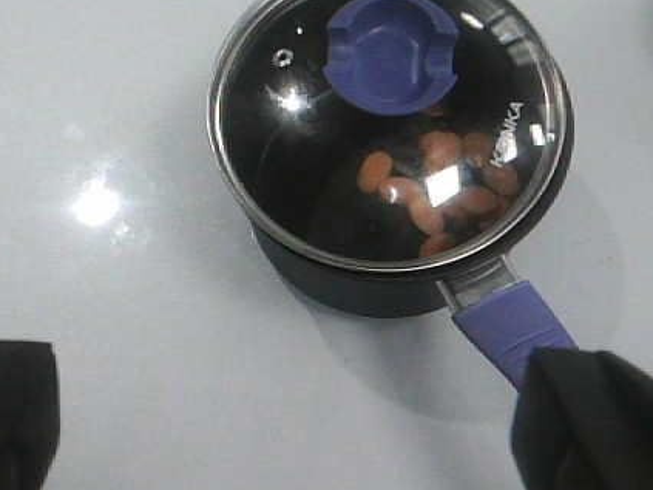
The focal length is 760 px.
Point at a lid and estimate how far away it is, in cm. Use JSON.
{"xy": [380, 62], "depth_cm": 32.5}
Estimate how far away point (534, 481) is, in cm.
10.1
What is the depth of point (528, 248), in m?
0.433
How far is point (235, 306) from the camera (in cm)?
43.1
